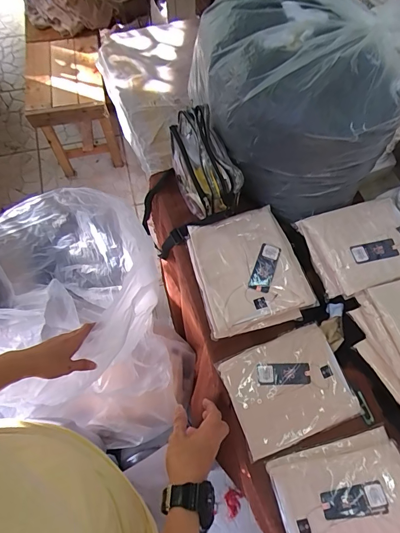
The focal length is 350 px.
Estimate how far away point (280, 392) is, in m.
0.751
